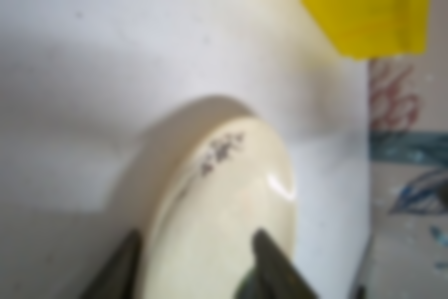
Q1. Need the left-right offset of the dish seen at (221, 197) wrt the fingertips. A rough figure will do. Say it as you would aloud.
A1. seventeen millimetres to the right

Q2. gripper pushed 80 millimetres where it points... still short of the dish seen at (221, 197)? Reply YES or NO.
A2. NO

